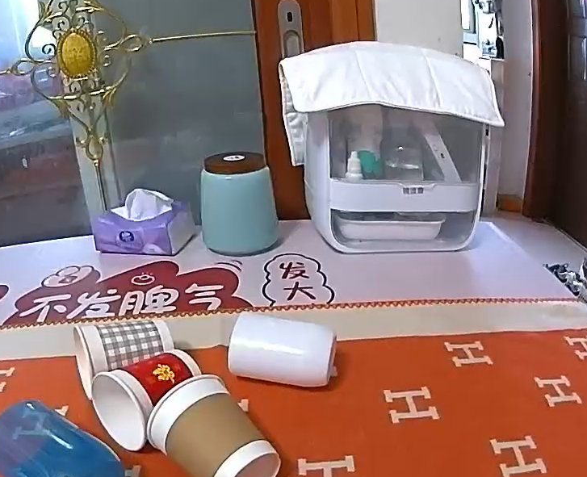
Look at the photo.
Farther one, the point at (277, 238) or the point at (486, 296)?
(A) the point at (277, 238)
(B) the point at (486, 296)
(A) the point at (277, 238)
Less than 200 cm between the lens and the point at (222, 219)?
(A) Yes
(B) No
(A) Yes
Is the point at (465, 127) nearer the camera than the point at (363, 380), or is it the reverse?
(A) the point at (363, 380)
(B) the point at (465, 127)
(A) the point at (363, 380)
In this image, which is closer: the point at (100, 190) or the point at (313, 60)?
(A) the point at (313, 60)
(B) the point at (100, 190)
(A) the point at (313, 60)
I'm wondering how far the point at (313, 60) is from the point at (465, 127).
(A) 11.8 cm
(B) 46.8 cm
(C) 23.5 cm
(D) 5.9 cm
(C) 23.5 cm
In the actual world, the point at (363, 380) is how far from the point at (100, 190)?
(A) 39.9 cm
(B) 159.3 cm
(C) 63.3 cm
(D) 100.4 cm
(C) 63.3 cm
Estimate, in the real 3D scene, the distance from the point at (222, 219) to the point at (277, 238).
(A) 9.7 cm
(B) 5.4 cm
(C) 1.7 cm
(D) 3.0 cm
(A) 9.7 cm
